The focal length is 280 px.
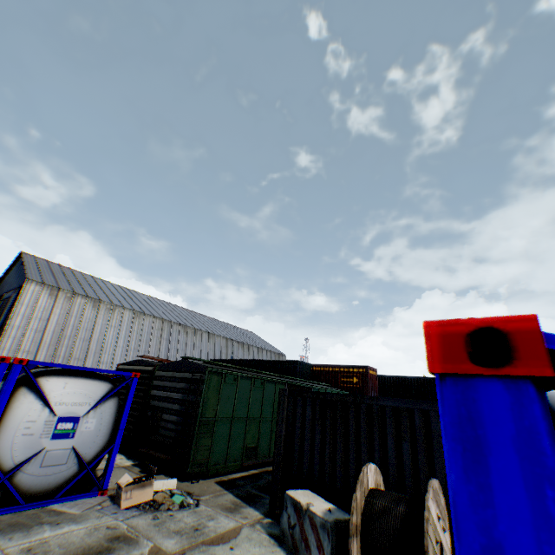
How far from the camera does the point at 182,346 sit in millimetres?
41219

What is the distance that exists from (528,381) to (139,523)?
8192 mm

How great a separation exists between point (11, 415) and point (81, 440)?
165cm

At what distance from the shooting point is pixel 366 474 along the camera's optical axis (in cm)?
486

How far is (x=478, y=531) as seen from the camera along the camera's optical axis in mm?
542

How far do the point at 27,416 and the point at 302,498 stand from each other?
6.44m

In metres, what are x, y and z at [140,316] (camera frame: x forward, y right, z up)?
(37.47, -18.44, -5.33)

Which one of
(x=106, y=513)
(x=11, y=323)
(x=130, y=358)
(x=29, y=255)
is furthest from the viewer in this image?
(x=29, y=255)

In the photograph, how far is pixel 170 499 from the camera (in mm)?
7406

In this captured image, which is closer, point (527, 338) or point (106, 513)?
point (527, 338)

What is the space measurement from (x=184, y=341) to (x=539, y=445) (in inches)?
1761

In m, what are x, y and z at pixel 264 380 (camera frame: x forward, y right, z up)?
(12.39, -0.60, -4.59)

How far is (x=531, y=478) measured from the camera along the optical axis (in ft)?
1.73

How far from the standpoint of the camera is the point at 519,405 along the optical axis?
1.88ft

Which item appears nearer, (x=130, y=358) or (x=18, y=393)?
(x=18, y=393)

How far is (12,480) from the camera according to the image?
604 centimetres

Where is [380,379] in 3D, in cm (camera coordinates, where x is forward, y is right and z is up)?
(3080, 1140, -1131)

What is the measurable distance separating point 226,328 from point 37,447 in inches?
2092

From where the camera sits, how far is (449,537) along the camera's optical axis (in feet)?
15.5

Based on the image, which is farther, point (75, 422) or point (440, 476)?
point (75, 422)

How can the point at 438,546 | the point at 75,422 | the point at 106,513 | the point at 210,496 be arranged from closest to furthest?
1. the point at 438,546
2. the point at 106,513
3. the point at 75,422
4. the point at 210,496

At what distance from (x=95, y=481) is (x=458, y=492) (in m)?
9.59

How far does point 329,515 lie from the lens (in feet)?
16.8
